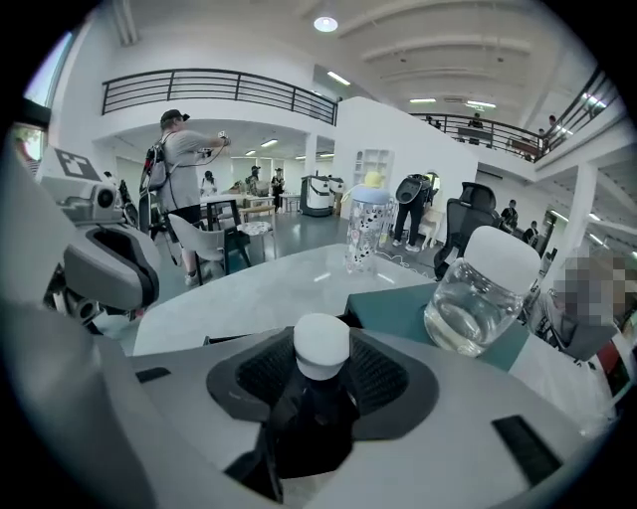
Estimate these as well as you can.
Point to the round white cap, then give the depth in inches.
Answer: (321, 344), 4 inches
